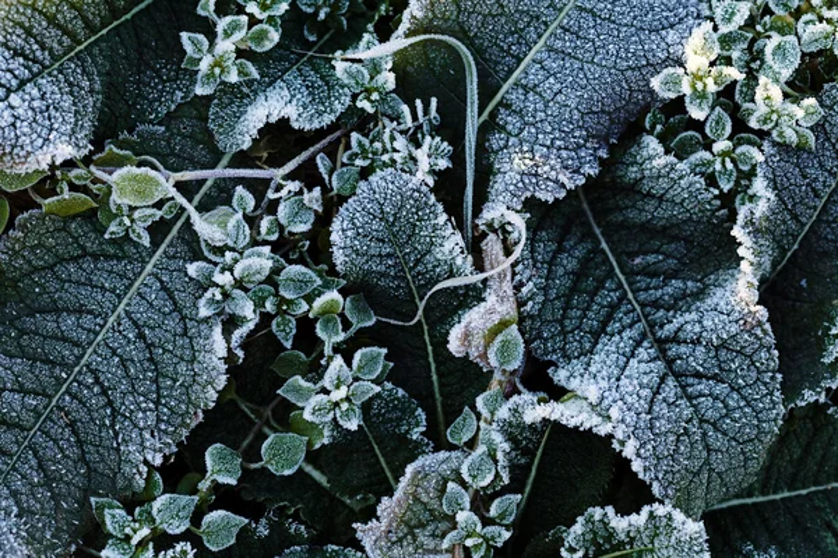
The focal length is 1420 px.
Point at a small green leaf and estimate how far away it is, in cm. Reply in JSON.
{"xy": [138, 186], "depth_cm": 34.7}
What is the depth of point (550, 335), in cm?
35.1
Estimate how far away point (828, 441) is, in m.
0.37
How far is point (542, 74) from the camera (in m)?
0.35
